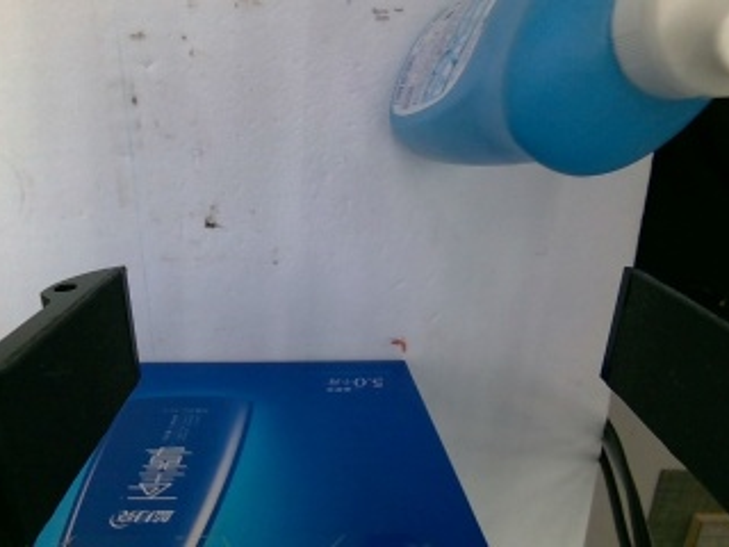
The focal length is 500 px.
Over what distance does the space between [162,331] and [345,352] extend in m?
0.11

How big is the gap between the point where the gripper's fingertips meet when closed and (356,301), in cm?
18.5

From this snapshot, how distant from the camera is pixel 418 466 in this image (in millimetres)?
213

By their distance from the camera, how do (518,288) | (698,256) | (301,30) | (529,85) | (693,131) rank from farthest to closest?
1. (698,256)
2. (693,131)
3. (518,288)
4. (301,30)
5. (529,85)

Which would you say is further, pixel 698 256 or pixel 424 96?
pixel 698 256

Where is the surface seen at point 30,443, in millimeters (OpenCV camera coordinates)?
(-46, 23, 64)

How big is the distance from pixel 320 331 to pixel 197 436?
0.10 m

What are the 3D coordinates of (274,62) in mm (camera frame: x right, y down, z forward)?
(-47, -111, 256)

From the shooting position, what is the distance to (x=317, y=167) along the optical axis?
27.4cm

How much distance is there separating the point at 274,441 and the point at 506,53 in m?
0.18

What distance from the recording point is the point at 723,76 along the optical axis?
93mm

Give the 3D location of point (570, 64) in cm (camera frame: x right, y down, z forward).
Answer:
(4.5, -4.6, 11.2)

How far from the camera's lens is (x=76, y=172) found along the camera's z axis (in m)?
0.26

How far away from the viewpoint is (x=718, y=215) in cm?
39.1

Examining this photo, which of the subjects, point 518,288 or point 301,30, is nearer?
point 301,30

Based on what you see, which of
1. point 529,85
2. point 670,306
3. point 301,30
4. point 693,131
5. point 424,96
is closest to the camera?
point 670,306

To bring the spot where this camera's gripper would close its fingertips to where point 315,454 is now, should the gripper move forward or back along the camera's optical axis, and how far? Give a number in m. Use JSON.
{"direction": "forward", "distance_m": 0.102}

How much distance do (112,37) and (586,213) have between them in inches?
11.04

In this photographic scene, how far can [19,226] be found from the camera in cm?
25.9

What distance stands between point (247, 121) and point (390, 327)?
0.15 m

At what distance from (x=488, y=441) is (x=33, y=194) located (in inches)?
12.51

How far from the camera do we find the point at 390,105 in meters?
0.27

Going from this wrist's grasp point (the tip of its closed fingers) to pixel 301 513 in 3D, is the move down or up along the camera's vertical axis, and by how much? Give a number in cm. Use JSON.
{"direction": "down", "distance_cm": 8.2}

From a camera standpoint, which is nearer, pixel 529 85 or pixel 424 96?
pixel 529 85

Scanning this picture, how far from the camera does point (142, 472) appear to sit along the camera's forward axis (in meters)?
0.20

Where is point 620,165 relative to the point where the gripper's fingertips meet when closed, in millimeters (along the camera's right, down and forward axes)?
(64, -35, 17)

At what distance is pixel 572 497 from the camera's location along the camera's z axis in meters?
0.36
